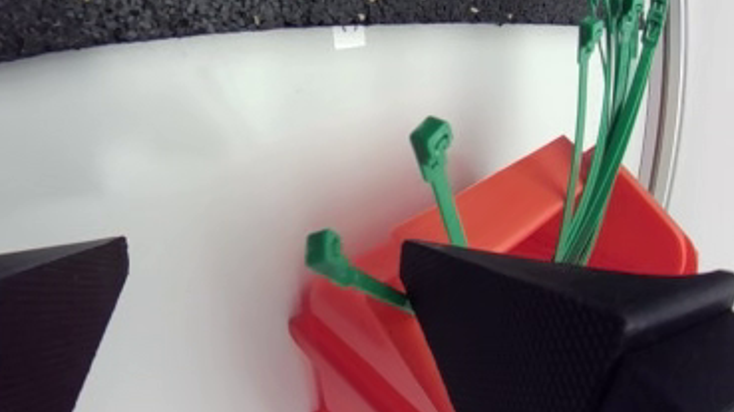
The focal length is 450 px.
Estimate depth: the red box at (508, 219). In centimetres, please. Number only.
15.1

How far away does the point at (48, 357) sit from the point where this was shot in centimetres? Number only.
6.1

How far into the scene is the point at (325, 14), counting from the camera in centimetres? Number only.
14.0

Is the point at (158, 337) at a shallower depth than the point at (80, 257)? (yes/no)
No.

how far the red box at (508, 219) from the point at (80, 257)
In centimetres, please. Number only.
12.8

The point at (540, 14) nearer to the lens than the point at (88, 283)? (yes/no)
No.

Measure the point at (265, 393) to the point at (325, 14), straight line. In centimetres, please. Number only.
16.8

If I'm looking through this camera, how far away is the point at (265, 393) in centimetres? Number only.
20.1

